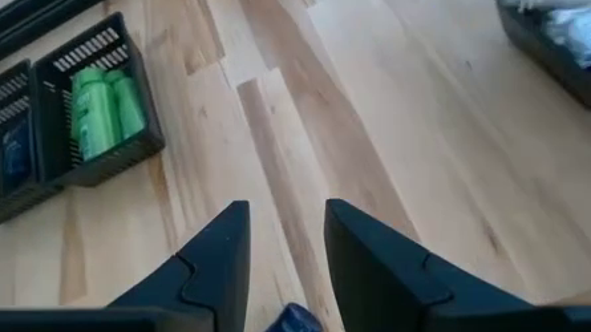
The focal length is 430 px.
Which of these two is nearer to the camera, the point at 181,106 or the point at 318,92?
the point at 318,92

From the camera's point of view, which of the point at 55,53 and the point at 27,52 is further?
the point at 27,52

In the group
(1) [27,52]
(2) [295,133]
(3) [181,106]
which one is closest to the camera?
(2) [295,133]

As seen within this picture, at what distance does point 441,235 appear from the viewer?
0.30 m

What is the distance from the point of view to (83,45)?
0.42m

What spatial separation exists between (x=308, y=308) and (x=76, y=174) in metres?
0.22

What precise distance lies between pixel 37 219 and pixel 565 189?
445 millimetres

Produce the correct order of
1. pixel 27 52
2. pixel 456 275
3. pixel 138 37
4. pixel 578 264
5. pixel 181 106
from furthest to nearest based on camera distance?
pixel 27 52 → pixel 138 37 → pixel 181 106 → pixel 578 264 → pixel 456 275

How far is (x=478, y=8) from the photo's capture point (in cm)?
35.3

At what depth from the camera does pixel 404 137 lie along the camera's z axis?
0.33 m

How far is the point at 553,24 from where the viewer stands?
30.9 cm

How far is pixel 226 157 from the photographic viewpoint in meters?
0.37

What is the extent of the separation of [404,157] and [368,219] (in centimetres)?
24.3

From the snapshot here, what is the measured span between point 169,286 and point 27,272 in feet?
1.35

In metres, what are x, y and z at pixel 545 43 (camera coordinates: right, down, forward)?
(0.156, -0.078, 0.281)

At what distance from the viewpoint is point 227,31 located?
16.73 inches

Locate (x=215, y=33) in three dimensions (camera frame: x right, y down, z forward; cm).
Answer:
(-8.2, -13.6, 42.9)

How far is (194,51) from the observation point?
1.407 feet

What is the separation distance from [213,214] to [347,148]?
0.12 m

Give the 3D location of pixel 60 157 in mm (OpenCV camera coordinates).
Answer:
(-220, -8, 382)

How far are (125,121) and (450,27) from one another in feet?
0.96

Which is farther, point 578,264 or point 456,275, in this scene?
point 578,264

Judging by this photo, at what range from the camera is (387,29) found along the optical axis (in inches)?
14.61
